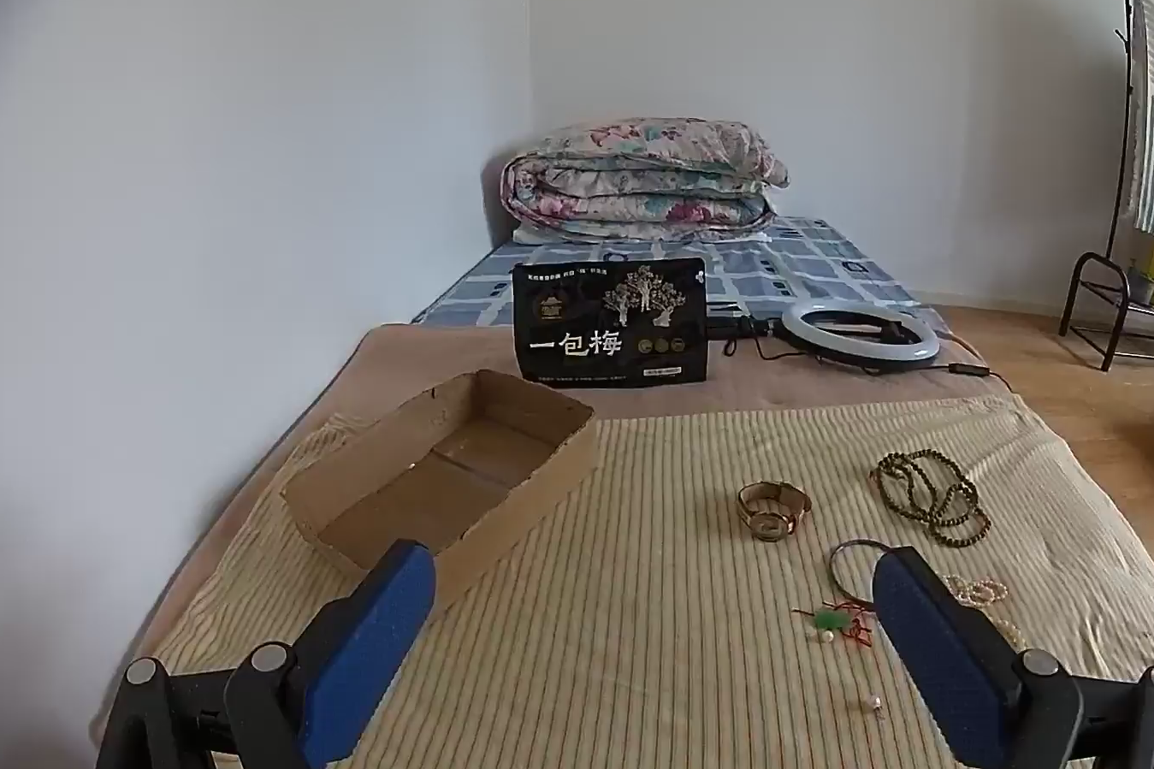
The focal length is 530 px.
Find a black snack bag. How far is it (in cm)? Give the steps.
Pixel: (612, 324)
Edges: (514, 326), (708, 320)
Apparent size = √((708 - 514)² + (326 - 320)²) = 194 px
Real size ≈ 23.5 cm
Depth = focal length × real size / apparent size = 530 × 23.5 / 194 = 64.2 cm
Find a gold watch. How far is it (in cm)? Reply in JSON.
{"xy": [772, 510], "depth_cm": 45.0}
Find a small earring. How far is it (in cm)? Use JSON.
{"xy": [875, 705], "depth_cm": 27.7}
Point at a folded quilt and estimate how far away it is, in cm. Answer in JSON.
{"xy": [644, 183], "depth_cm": 127.5}
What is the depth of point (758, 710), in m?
0.285
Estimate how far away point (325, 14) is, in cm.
48.5
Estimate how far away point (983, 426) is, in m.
0.548
